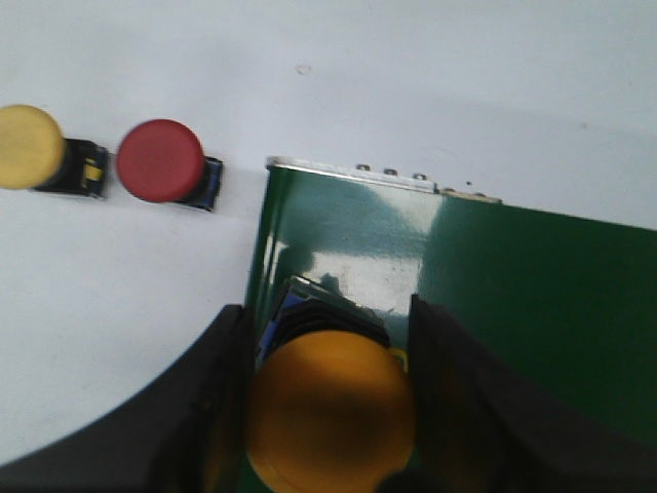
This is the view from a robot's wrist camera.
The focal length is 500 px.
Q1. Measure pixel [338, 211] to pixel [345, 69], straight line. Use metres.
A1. Around 0.119 m.

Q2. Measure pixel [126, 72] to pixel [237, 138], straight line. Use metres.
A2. Around 0.075 m.

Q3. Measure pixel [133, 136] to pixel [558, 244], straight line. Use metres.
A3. Around 0.203 m.

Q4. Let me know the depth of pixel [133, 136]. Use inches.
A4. Estimated at 8.9 in.

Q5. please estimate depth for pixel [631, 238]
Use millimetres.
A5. 244 mm or so.

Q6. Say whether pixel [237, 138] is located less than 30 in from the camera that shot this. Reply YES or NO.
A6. YES

